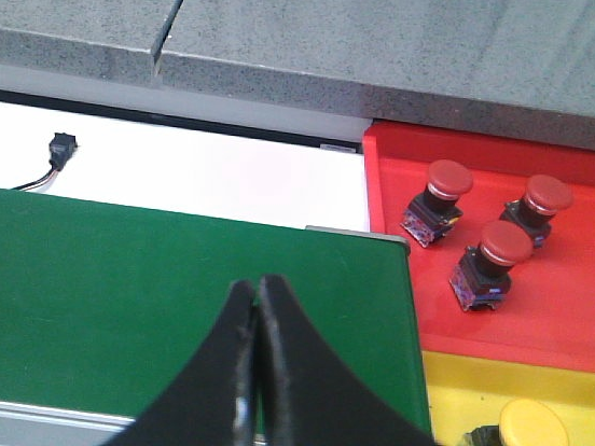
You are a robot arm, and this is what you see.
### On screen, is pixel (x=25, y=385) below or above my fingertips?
below

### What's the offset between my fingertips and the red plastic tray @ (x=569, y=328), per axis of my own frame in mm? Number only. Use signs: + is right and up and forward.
(251, -197, 266)

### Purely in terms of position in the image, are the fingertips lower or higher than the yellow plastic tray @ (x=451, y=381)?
higher

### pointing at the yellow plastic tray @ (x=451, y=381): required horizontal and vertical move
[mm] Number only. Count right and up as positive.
(138, -203)

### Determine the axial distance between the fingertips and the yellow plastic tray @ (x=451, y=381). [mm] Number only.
212

